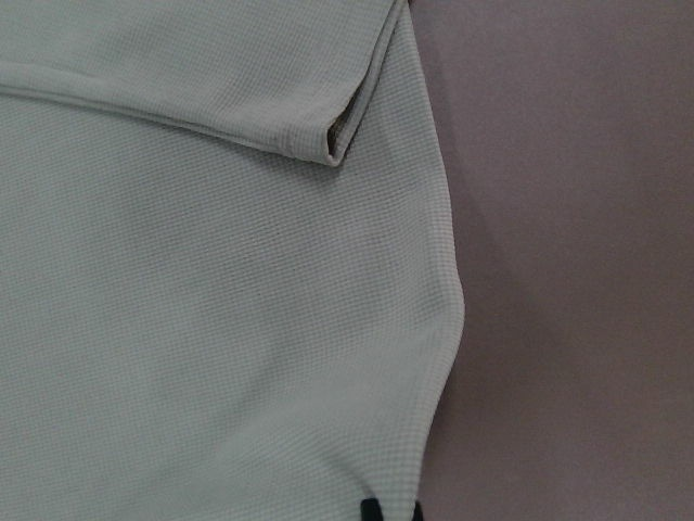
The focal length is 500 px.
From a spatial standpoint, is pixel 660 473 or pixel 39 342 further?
pixel 39 342

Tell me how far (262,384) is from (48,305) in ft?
0.36

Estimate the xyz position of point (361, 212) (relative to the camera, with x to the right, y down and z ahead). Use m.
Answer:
(0.006, -0.020, 0.212)

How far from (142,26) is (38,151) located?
77 millimetres

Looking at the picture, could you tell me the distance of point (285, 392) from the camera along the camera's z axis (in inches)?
8.31

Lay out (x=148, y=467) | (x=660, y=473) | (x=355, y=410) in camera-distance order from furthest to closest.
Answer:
(x=148, y=467)
(x=660, y=473)
(x=355, y=410)

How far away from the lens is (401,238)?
0.21 metres

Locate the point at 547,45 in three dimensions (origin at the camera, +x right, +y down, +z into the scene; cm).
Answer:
(8.2, -8.8, 20.6)

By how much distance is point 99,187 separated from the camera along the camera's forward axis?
233mm

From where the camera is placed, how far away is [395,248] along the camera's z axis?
20.9cm

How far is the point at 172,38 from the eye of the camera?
8.96 inches

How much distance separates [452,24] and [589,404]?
166mm

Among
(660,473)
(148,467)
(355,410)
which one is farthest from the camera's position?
(148,467)

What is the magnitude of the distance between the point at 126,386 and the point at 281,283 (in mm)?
86

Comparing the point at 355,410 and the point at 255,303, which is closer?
the point at 355,410

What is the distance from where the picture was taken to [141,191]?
230 mm

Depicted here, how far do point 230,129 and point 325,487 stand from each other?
0.15m

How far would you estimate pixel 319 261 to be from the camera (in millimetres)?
214

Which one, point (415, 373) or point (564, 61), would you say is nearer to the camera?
point (415, 373)

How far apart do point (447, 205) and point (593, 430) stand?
0.11 metres

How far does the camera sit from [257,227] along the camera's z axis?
0.721 feet

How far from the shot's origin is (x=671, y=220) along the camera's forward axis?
0.644 ft

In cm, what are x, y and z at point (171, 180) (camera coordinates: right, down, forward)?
(-8.0, -3.5, 22.7)
